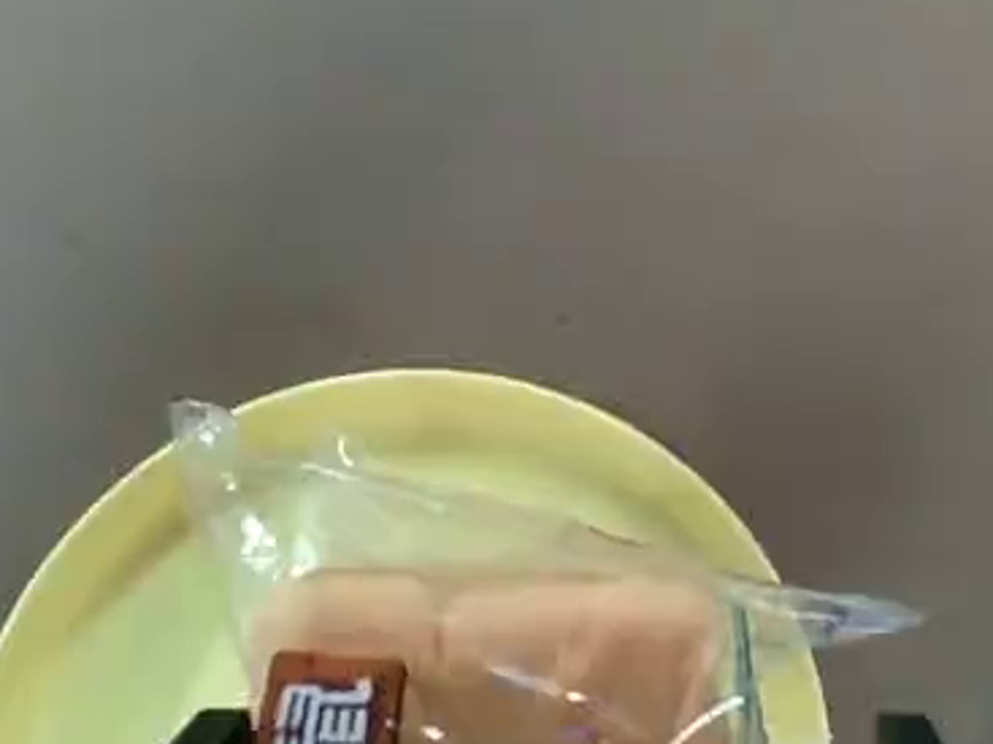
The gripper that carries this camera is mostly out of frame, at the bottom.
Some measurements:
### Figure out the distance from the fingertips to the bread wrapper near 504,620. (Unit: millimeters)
23

